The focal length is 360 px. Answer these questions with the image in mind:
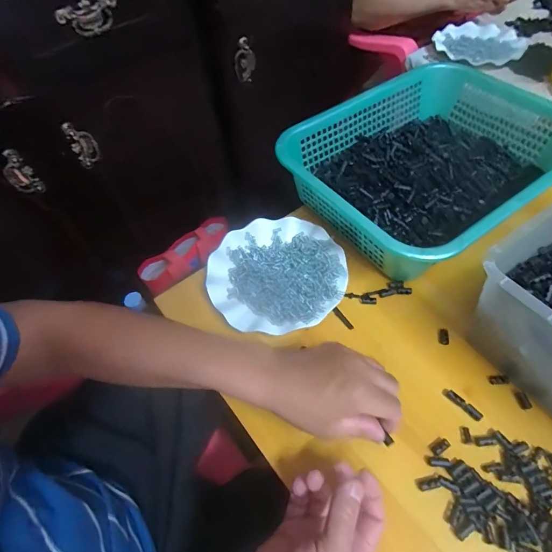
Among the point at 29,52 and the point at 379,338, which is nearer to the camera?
the point at 379,338

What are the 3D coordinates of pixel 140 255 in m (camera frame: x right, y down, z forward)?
(-0.367, -0.055, 0.981)

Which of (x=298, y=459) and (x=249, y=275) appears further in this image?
(x=249, y=275)

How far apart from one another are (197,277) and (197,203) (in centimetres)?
50.4

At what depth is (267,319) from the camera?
444mm

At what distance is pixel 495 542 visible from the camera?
32.0cm

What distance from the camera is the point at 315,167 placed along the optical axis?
23.09 inches

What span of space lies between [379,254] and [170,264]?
56.7cm

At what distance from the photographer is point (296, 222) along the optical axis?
0.53 m

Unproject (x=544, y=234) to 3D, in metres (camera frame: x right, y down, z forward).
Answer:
(0.311, -0.048, 0.418)

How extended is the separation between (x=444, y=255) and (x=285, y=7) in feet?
2.18

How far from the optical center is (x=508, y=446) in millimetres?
362

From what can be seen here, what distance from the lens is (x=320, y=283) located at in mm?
466

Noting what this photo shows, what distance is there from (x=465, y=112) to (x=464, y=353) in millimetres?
440

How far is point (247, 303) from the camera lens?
46.6cm

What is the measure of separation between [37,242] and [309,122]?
27.38 inches

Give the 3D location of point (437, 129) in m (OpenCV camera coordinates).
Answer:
(0.284, -0.258, 0.637)

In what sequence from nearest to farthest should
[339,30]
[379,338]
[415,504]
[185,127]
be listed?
[415,504] < [379,338] < [185,127] < [339,30]

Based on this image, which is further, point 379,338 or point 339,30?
point 339,30

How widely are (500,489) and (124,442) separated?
41.3 centimetres

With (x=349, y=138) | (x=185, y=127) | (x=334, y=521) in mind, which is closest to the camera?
(x=334, y=521)

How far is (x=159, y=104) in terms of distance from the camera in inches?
26.89

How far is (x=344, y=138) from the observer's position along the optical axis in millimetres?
593
